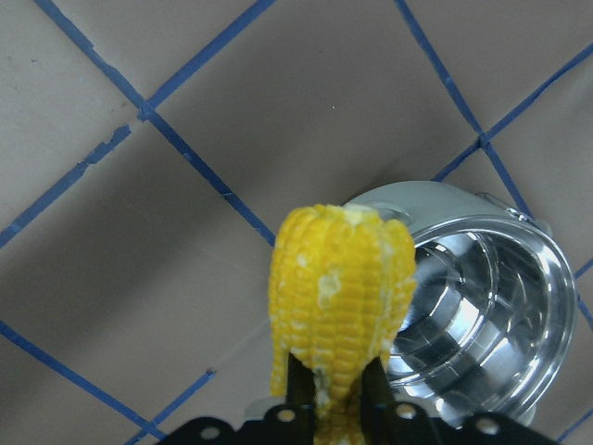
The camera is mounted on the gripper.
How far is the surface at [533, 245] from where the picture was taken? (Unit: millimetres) 355 mm
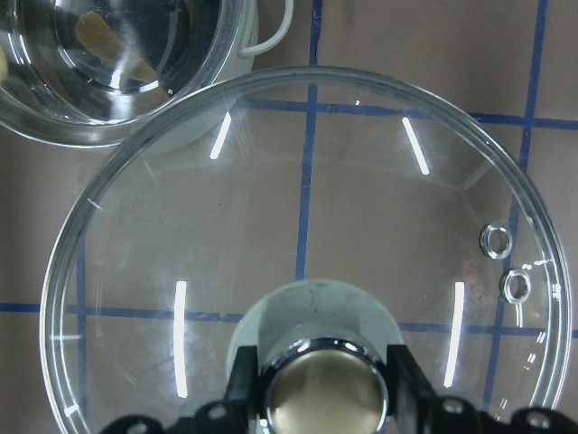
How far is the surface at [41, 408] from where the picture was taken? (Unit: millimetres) 482 mm
